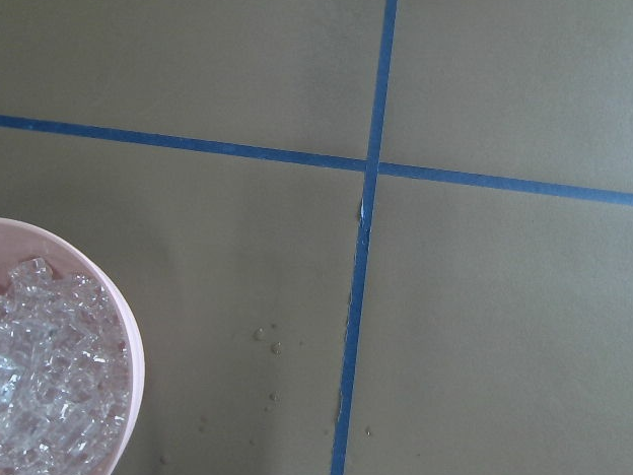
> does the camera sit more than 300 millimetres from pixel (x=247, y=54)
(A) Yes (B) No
(A) Yes
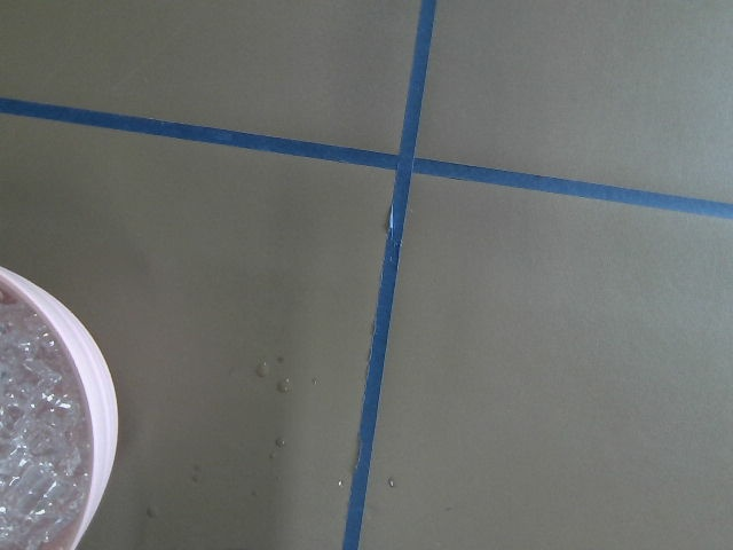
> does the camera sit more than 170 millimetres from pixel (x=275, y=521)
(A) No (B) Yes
(B) Yes
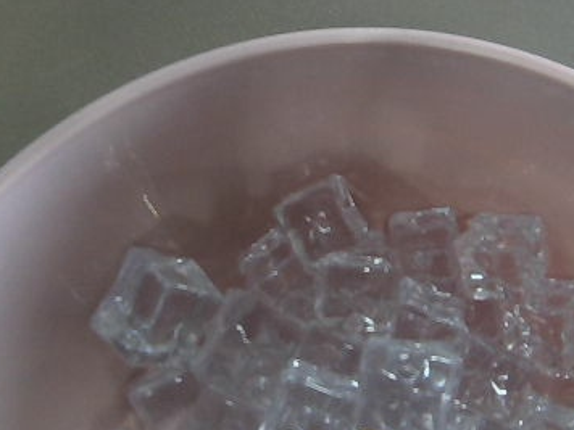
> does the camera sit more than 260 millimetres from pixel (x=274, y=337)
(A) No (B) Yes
(A) No
